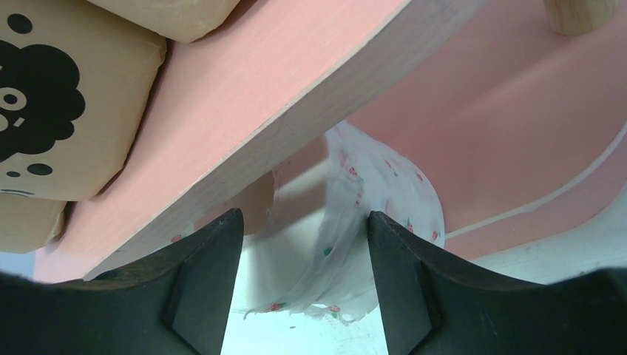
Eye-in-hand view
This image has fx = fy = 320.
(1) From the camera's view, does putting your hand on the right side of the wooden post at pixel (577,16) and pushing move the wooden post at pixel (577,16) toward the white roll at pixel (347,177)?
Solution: yes
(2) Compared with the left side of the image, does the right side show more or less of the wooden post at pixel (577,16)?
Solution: more
